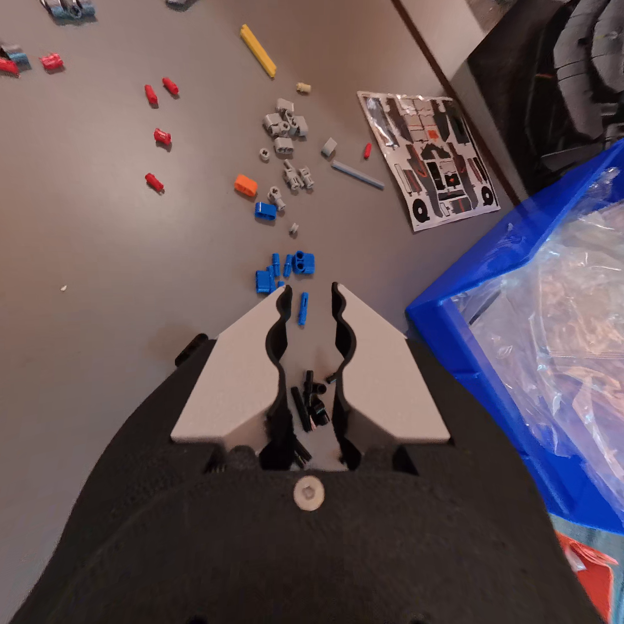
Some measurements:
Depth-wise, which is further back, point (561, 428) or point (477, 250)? point (477, 250)
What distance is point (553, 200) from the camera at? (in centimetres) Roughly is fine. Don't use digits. twenty-two centimetres
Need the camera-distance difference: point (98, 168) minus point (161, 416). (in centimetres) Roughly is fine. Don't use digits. nine centimetres
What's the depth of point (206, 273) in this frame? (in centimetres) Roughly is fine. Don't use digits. seventeen centimetres
